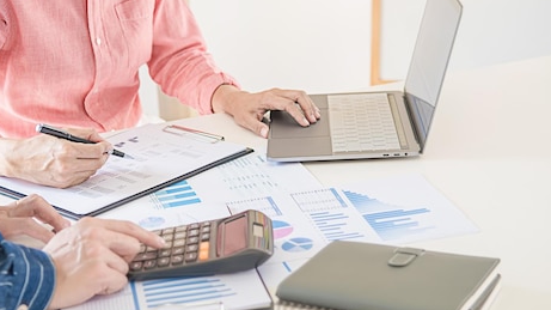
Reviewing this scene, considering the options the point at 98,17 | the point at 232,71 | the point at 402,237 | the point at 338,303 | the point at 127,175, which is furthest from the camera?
the point at 232,71

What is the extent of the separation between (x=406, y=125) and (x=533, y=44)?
1.69 meters

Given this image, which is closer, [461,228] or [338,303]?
[338,303]

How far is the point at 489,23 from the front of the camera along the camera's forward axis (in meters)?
3.03

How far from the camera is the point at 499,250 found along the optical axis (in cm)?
108

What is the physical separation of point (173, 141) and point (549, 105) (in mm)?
722

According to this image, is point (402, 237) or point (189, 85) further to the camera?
point (189, 85)

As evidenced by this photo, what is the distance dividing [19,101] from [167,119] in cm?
131

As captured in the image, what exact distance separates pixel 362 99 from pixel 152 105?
1.46 m

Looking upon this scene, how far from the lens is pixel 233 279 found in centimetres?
101

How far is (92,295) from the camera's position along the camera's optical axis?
96 centimetres

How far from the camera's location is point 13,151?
1.35 m

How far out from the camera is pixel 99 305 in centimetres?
97

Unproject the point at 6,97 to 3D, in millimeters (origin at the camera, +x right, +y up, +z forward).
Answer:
(-533, 114, 1706)

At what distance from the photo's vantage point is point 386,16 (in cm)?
315

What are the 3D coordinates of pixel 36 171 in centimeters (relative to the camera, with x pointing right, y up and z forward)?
(-37, -3, 132)

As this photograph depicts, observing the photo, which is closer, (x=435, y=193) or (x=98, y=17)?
(x=435, y=193)

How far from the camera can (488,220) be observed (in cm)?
117

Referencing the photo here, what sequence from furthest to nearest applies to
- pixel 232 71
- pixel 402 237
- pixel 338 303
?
1. pixel 232 71
2. pixel 402 237
3. pixel 338 303

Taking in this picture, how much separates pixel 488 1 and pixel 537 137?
1623mm

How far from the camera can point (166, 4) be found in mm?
1868

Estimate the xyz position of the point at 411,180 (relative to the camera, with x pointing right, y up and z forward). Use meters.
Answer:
(0.21, -0.04, 1.32)

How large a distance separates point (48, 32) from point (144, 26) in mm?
222
